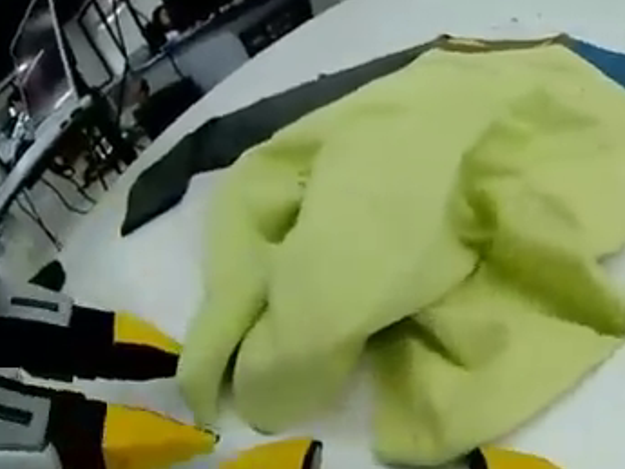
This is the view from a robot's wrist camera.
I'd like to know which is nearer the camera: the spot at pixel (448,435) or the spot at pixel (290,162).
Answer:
The spot at pixel (448,435)
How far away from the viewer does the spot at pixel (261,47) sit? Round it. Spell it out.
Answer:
One hundred ninety-eight centimetres
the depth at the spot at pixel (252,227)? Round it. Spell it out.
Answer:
Twenty centimetres
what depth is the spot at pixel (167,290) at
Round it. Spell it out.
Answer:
Twenty-six centimetres
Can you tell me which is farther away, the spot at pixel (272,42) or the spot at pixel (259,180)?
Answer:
The spot at pixel (272,42)
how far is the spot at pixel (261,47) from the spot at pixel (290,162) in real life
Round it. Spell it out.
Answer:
Two hundred four centimetres
